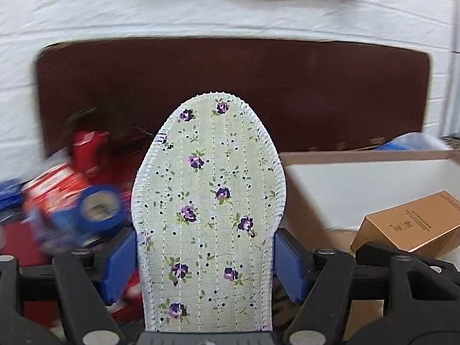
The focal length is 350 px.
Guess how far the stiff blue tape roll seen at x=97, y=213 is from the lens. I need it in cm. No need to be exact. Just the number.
34
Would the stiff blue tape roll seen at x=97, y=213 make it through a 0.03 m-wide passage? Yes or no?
No.
